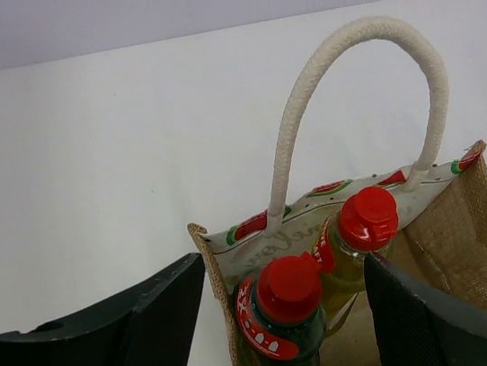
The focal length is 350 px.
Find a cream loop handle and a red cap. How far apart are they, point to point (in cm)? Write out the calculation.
Cream loop handle: at (380, 27), depth ~ 15.7 cm
Red cap: at (368, 216), depth ~ 16.8 cm
Gap across the image ~ 8.5 cm
Depth gap = 16.8 - 15.7 = 1.1 cm
Total distance = sqrt(gap across the image**2 + depth gap**2) = sqrt(8.5**2 + 1.1**2) = 8.6 cm
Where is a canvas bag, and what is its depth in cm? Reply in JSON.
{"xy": [452, 243], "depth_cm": 28.6}
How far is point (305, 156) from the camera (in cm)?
43.2
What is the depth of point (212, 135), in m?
0.443
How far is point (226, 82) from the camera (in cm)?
48.5
